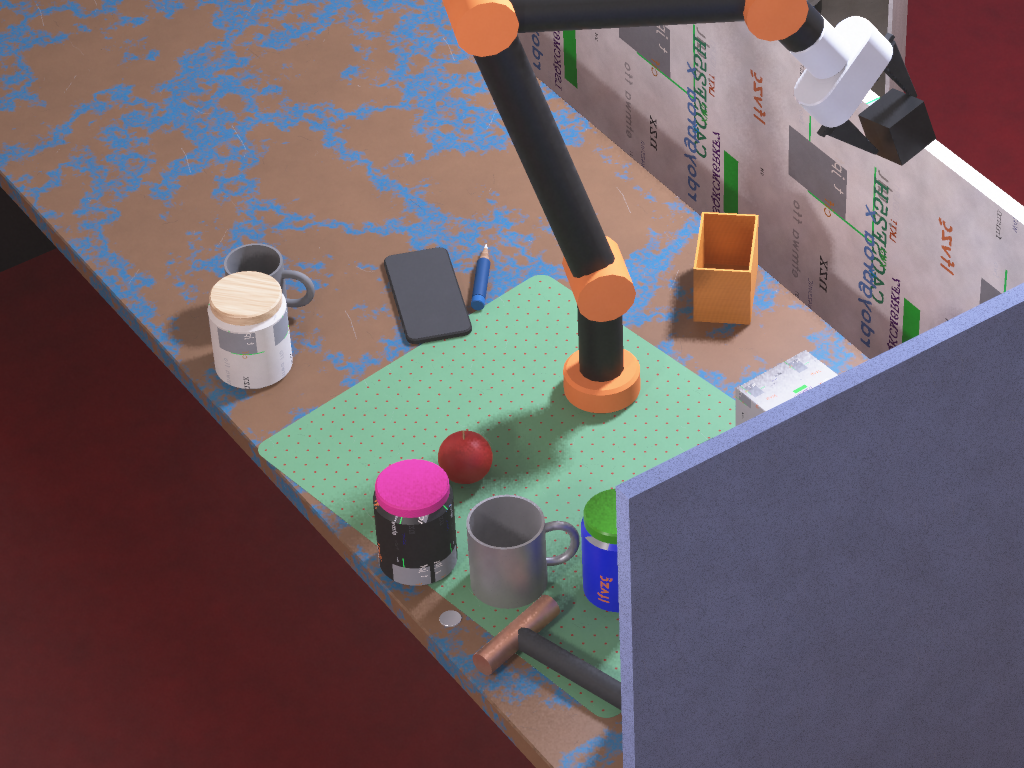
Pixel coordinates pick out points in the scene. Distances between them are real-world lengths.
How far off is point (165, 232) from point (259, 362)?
0.328 metres

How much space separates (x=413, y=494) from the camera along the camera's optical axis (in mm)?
3444

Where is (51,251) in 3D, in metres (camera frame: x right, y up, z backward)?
(-0.700, 0.202, -4.982)

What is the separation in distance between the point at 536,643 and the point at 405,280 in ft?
2.081

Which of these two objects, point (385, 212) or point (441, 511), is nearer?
point (441, 511)

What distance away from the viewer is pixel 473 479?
11.806 ft

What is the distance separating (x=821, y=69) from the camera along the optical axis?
3459 mm

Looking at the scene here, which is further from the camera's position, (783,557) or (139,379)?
(139,379)

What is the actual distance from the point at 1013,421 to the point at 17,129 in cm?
153.7

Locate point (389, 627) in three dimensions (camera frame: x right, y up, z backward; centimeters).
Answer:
(-16.3, -32.4, -435.8)

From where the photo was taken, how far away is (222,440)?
15.248 ft

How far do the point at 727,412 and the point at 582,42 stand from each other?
758 millimetres

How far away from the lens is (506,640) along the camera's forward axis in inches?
134.09

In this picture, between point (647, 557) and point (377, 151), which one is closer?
point (647, 557)

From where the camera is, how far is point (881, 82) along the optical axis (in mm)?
4967

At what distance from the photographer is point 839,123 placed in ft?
11.460

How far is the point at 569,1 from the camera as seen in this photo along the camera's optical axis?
3.341 meters
